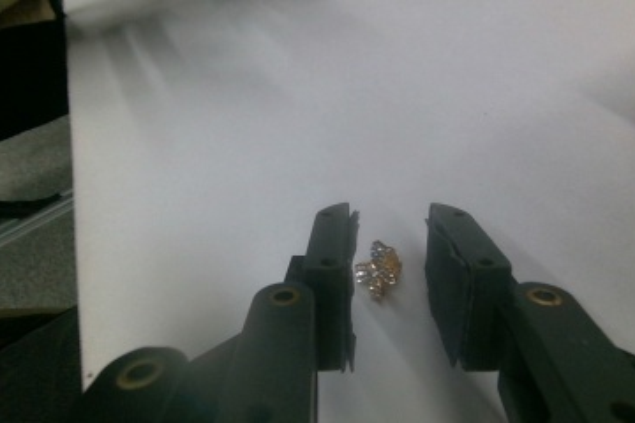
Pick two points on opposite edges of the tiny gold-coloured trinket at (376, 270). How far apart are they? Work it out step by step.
Actual span ≈ 1.4 cm
Opposite edges: (364, 283), (395, 252)
Span in the image = √((395 − 364)² + (283 − 252)²) = 44 px
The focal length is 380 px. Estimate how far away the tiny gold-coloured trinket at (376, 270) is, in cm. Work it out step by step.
Distance from the camera = focal length × actual span ÷ span in the image = 380 × 1.4 ÷ 44 = 12.1 cm
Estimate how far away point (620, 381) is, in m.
0.049
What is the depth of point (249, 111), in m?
0.181
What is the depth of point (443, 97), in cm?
16.3
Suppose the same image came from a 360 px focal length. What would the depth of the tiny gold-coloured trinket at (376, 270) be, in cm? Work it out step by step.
Distance from the camera = focal length × actual span ÷ span in the image = 360 × 1.4 ÷ 44 = 11.5 cm
